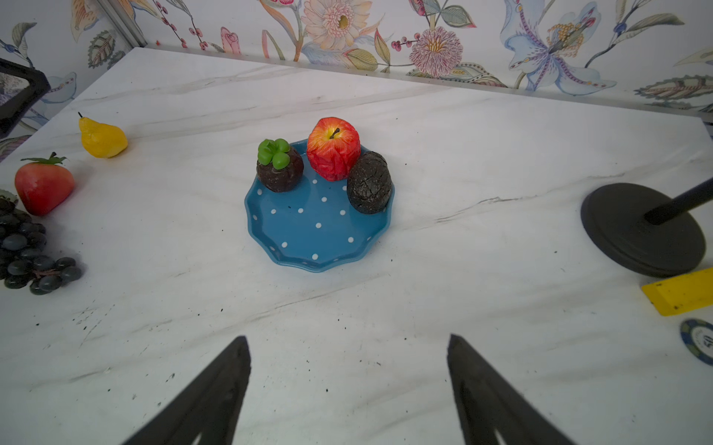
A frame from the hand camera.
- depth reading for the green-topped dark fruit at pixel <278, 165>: 0.309 m
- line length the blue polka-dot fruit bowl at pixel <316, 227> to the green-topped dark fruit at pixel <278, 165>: 0.086 m
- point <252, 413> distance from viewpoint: 0.243 m
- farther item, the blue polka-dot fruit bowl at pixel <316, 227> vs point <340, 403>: the blue polka-dot fruit bowl at pixel <316, 227>
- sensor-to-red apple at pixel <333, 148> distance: 0.303 m
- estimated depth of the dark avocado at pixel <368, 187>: 0.286 m
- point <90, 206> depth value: 0.374 m
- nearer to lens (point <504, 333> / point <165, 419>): point <165, 419>
